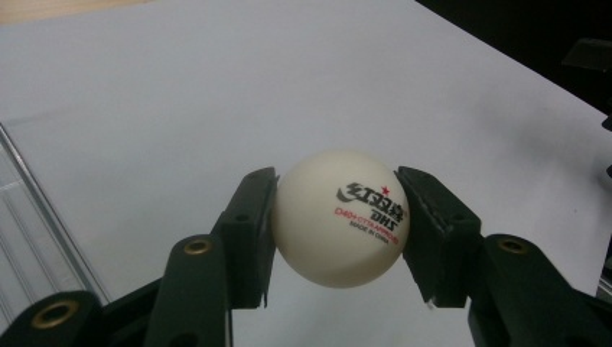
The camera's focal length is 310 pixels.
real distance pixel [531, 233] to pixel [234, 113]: 28.2 centimetres
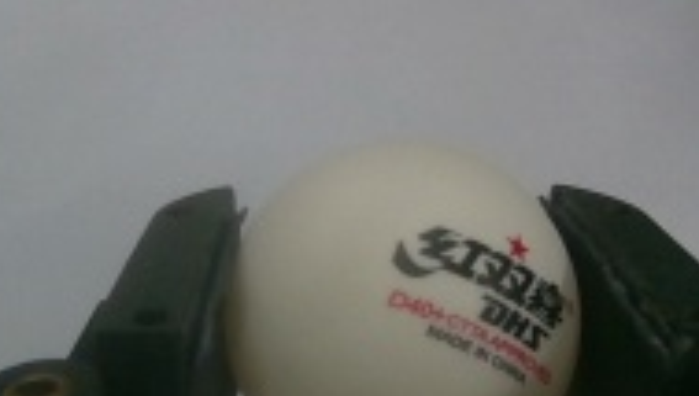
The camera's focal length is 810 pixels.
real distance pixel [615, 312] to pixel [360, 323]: 2.2 centimetres
